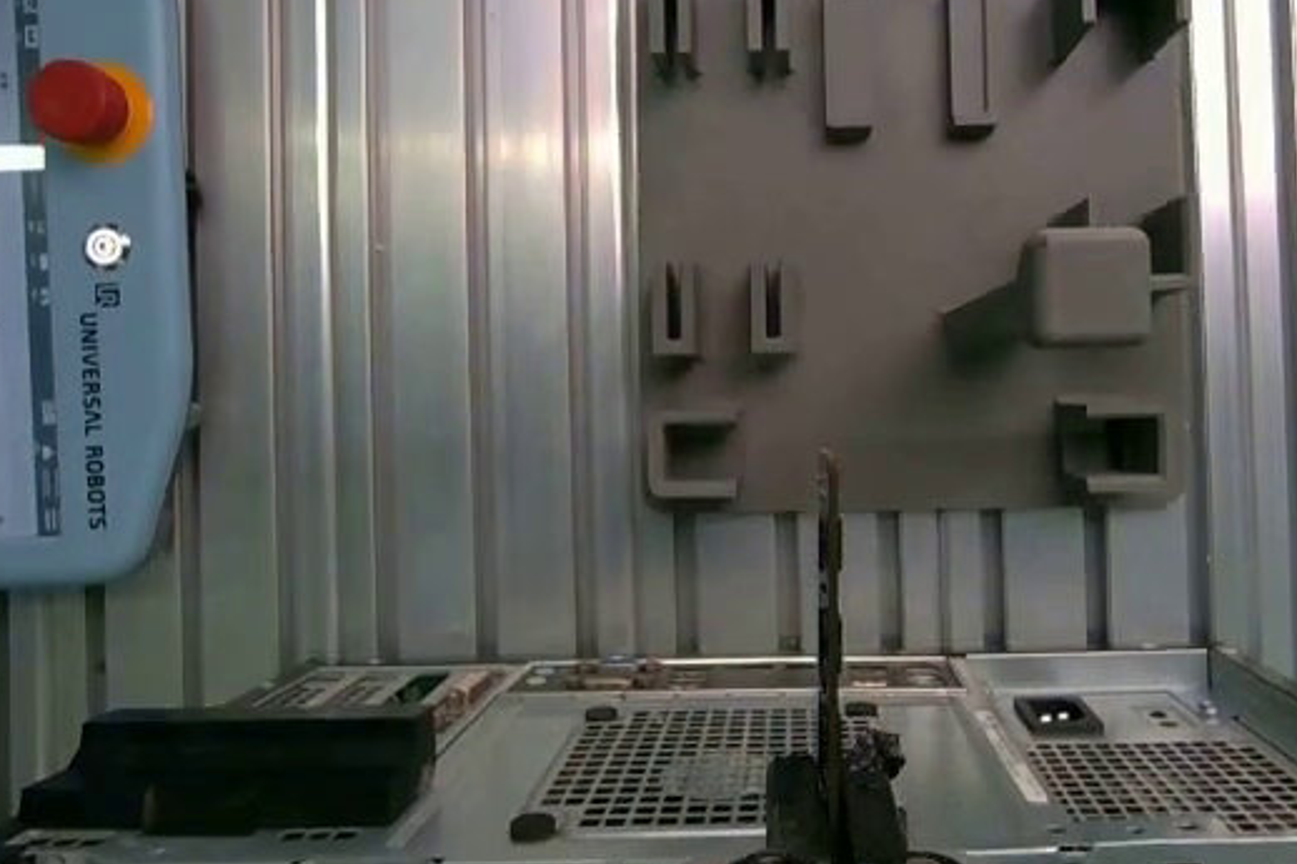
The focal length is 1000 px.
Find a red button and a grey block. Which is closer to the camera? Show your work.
Red button: pixel (78, 103), depth ~ 34.3 cm
Grey block: pixel (870, 141), depth ~ 37.9 cm
Compare the depths: 34.3 < 37.9
Answer: red button
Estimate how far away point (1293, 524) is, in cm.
37.8
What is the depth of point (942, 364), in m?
0.378
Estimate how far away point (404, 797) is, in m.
0.242
